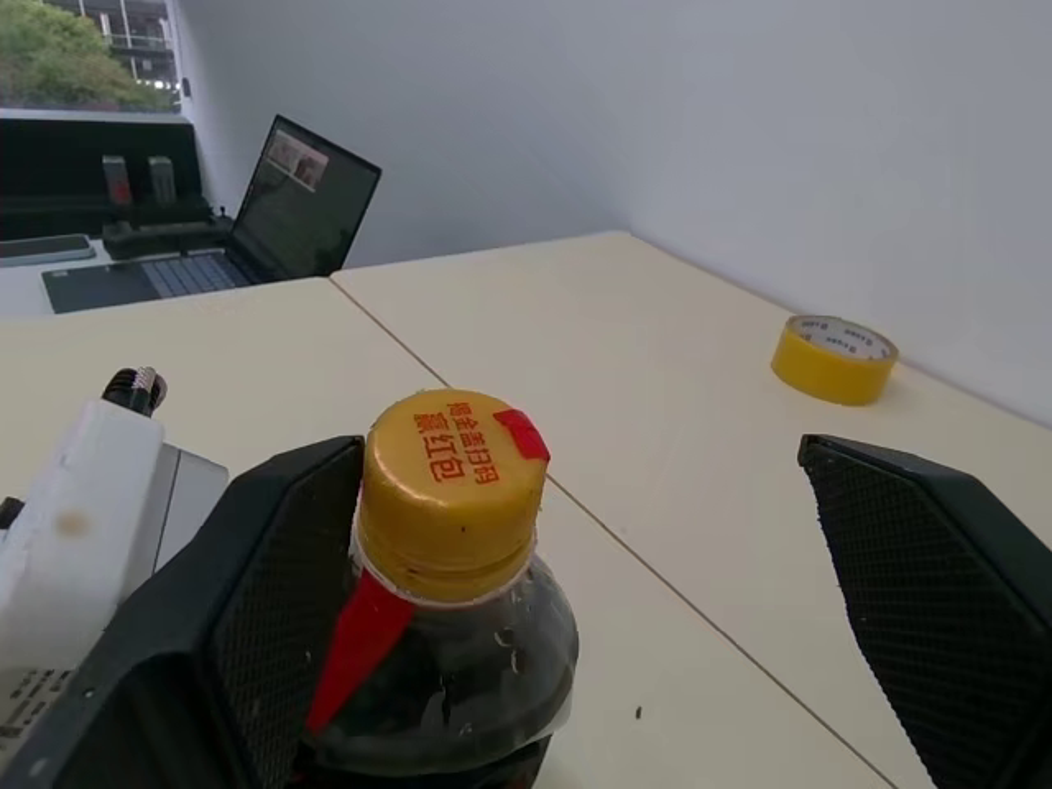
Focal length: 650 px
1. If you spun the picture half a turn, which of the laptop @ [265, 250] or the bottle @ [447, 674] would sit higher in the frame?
the bottle
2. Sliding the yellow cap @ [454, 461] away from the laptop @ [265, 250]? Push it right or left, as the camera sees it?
right
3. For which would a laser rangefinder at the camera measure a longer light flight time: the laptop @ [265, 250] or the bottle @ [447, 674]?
the laptop
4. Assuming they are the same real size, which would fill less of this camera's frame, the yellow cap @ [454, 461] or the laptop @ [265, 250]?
the laptop
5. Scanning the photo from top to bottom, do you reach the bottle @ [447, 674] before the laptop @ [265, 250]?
no
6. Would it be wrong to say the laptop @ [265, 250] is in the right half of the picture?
yes
